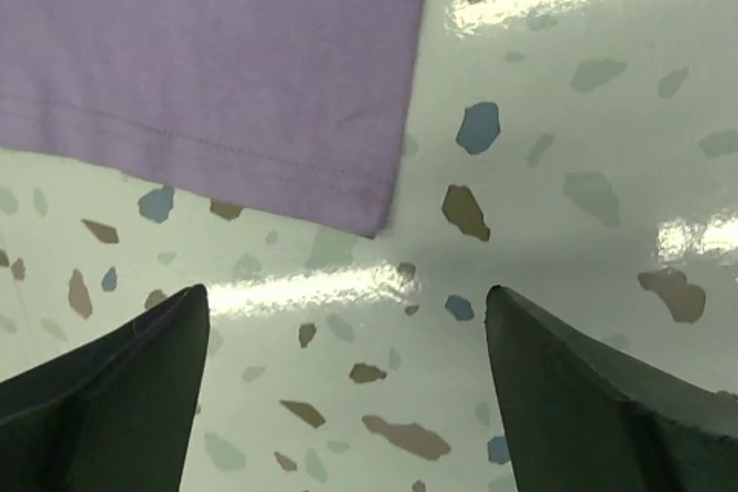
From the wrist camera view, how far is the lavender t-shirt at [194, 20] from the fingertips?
Estimated at 115mm.
